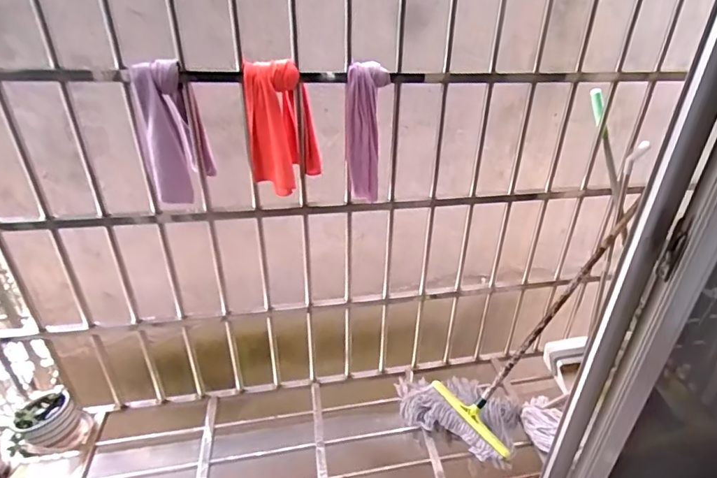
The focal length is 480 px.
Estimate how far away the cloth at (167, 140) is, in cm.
106.9
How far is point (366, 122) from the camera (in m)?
1.13
